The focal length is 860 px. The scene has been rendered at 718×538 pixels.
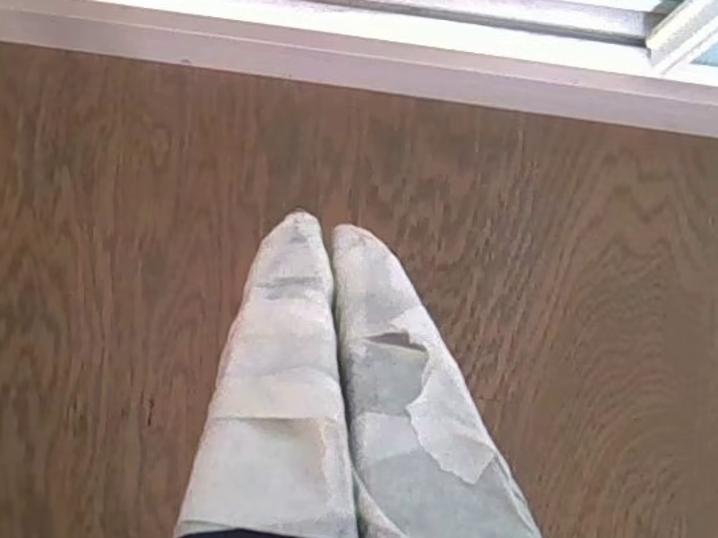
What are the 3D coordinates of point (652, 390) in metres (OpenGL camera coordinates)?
(0.211, -0.090, -0.655)

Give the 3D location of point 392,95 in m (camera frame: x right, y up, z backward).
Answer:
(0.022, 0.129, -0.649)

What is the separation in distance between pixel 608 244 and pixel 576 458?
0.158 metres

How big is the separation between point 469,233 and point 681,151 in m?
0.173

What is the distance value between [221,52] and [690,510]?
0.476 metres

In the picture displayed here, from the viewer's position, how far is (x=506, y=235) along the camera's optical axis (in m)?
0.649

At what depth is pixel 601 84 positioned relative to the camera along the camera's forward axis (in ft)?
2.042

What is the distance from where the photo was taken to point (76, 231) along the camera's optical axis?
598mm

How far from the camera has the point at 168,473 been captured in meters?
0.579

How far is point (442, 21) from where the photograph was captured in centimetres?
58.9

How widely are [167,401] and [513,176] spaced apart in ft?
0.991

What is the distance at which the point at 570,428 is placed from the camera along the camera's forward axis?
0.641 metres

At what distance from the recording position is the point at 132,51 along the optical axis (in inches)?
24.18

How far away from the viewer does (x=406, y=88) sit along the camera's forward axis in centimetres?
64.5

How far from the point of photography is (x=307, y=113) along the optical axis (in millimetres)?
638

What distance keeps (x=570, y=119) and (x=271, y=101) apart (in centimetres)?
22.3

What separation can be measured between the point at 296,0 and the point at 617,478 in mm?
408

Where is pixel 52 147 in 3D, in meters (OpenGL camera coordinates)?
(-0.224, 0.089, -0.604)
